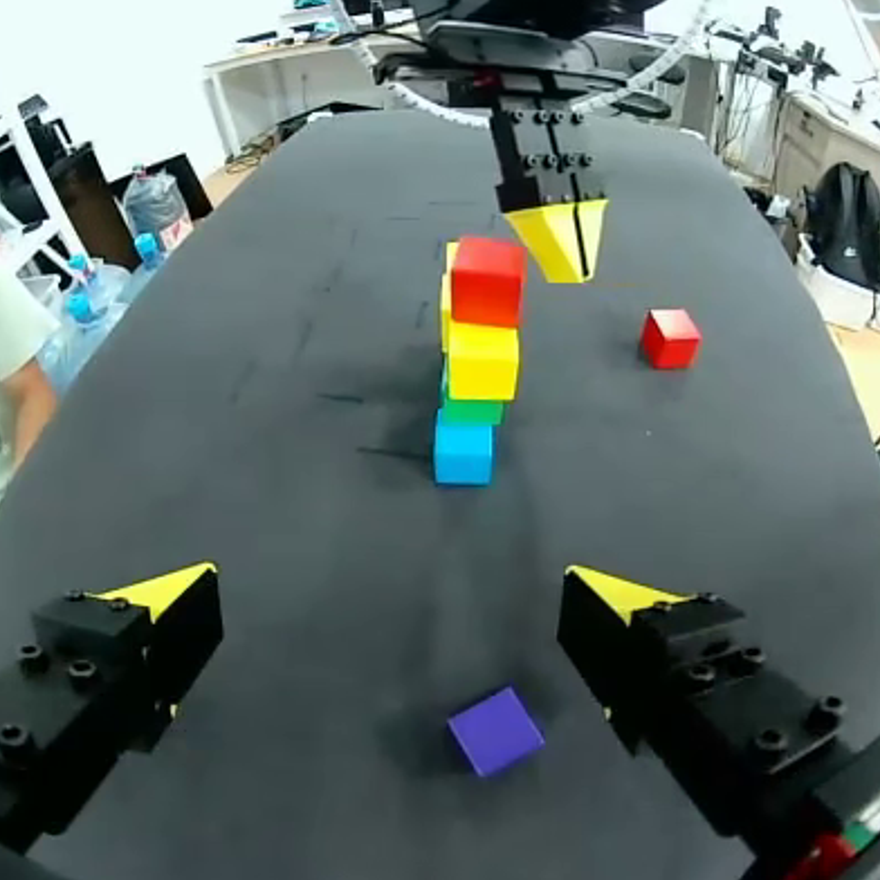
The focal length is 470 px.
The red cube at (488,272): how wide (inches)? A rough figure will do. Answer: 1 inch
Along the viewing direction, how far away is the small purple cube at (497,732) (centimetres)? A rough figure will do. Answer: 15 centimetres
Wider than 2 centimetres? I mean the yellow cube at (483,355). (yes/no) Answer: Yes
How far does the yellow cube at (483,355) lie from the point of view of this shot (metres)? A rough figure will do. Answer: 0.20 metres
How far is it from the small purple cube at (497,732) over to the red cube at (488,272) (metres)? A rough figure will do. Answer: 0.19 metres
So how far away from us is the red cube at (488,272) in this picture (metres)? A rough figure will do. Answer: 0.19 metres
